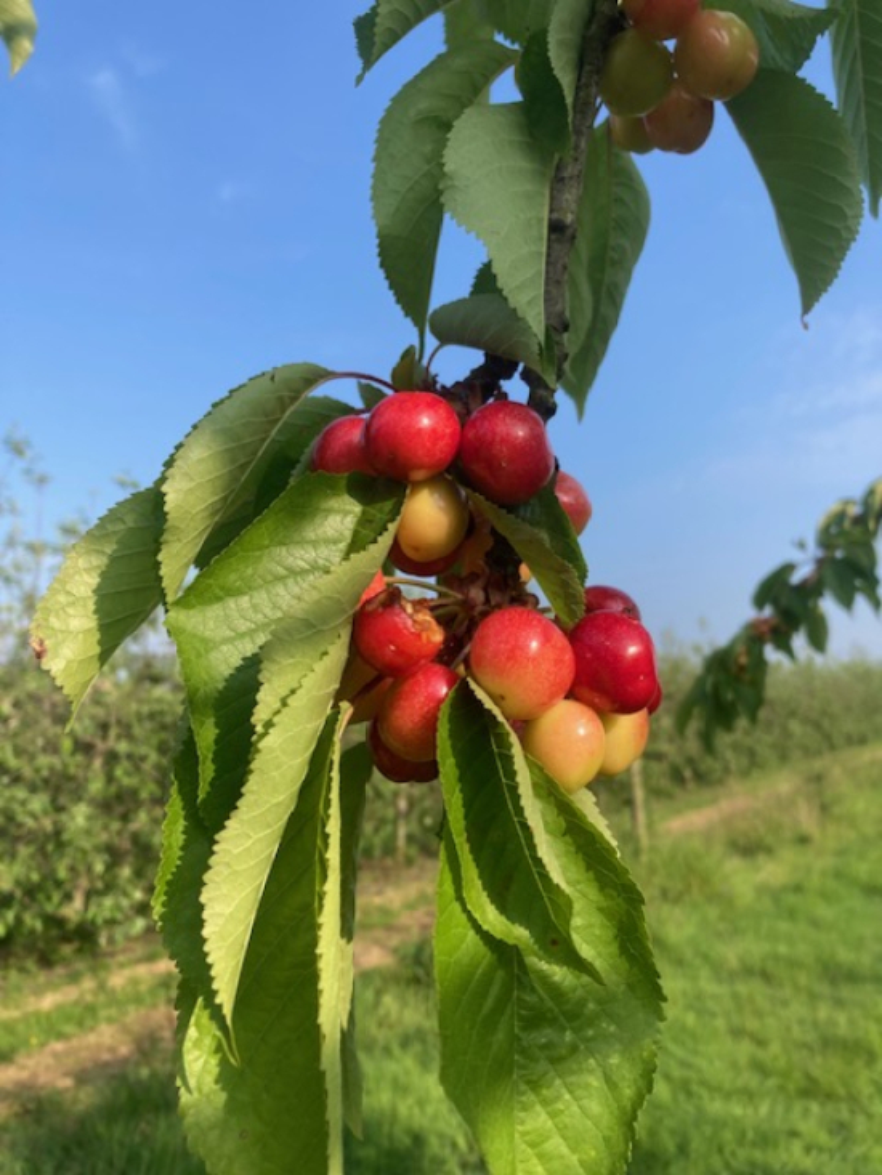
the pink and yellow cherry seen at (x=521, y=661) z distance from camera	294 millimetres
physical length of the cluster of cherry seen at (x=481, y=600)	91 millimetres
width across the pink and yellow cherry seen at (x=521, y=661)	23 millimetres
